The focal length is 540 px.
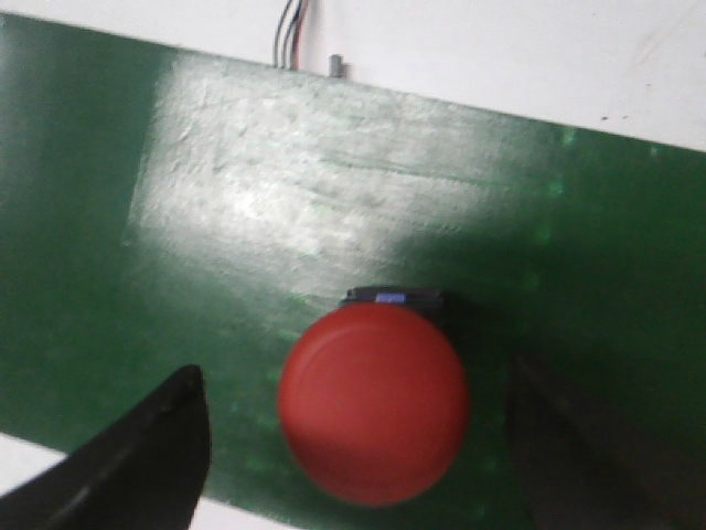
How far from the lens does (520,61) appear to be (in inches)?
9.57

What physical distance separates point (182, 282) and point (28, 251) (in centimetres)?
6.0

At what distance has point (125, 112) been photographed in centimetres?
19.4

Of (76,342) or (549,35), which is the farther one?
(549,35)

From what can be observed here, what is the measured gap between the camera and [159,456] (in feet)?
0.30

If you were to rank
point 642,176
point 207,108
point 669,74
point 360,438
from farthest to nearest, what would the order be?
point 669,74 > point 207,108 > point 642,176 > point 360,438

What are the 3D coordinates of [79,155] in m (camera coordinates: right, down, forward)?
(-0.097, -0.035, 0.197)

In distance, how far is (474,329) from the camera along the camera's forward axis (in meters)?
0.17

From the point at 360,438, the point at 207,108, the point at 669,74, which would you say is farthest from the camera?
the point at 669,74

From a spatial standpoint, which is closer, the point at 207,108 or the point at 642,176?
the point at 642,176

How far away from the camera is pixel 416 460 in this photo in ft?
0.33

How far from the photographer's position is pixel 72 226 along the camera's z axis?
0.645ft

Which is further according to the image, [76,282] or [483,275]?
[76,282]

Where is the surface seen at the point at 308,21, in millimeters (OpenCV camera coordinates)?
(-19, -108, 256)

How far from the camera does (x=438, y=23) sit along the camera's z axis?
249 mm

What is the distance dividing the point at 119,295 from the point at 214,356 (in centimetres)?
4.1

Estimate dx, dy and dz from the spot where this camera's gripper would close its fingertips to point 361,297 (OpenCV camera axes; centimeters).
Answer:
(0.0, -1.9, 4.1)

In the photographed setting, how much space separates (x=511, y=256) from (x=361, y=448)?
94mm

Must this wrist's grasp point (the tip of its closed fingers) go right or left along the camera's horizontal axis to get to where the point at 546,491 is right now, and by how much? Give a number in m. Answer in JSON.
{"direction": "right", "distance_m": 0.032}

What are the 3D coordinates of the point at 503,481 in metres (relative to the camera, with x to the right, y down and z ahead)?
(0.048, 0.072, 0.172)

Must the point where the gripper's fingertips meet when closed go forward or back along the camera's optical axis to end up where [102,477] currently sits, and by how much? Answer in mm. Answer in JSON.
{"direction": "back", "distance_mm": 43}

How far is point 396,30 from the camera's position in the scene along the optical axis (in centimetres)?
25.1

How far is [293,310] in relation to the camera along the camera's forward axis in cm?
18.4

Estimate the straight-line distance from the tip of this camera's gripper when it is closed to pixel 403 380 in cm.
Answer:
1.7

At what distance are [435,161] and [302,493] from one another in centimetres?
11.8

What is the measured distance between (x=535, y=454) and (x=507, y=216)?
0.09 m

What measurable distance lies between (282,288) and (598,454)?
122 millimetres
